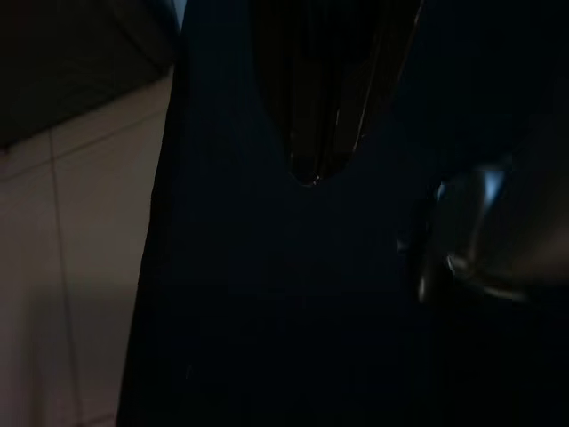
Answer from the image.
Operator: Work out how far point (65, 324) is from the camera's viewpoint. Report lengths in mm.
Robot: 784 millimetres.
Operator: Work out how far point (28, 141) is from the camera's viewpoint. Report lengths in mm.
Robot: 922 millimetres.
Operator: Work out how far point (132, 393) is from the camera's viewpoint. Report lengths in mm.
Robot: 696 millimetres.
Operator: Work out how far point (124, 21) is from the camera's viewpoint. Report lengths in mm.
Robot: 759 millimetres.
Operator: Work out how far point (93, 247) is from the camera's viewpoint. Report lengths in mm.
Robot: 808 millimetres.
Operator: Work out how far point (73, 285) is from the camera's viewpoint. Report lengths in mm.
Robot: 800 millimetres.
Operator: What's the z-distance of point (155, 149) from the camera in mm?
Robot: 835 millimetres.
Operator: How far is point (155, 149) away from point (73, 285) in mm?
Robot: 361 millimetres.
